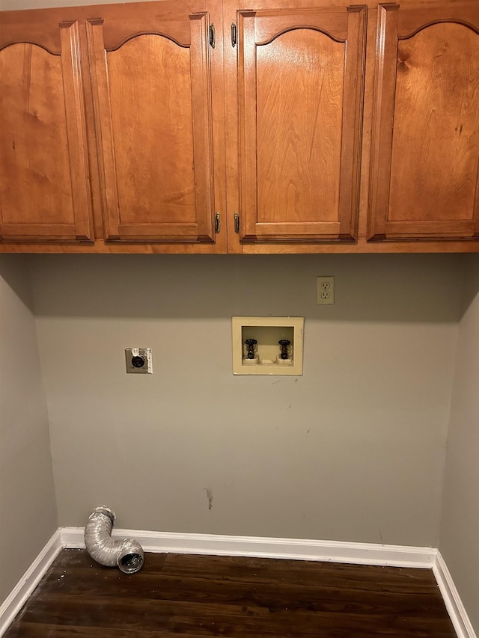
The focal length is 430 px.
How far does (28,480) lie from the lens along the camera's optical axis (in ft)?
6.15

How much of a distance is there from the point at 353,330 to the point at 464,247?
1.80 feet

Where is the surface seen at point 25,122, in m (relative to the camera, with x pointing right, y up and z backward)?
(-0.71, 0.65, -1.44)

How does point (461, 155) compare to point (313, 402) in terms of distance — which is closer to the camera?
point (461, 155)

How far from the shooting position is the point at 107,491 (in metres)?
2.06

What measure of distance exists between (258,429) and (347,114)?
130 centimetres

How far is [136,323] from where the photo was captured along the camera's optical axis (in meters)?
1.88

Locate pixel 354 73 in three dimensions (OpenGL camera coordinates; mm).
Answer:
(347, 742, -1312)

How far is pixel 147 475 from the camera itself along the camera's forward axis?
6.67 feet

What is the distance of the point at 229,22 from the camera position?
1.32m

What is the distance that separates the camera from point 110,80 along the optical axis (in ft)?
4.55

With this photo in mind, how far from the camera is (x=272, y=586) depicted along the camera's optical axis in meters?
1.86

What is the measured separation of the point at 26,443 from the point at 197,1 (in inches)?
70.1

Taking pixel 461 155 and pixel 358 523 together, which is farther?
pixel 358 523

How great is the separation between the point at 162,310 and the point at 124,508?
39.1 inches

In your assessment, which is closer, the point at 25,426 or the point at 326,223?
the point at 326,223

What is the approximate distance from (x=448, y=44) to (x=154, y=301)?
1.35 metres

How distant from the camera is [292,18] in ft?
4.27

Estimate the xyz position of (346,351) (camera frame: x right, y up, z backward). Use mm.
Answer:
(453, -139, -1831)

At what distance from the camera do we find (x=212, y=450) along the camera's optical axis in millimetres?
1980

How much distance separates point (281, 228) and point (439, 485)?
4.45ft
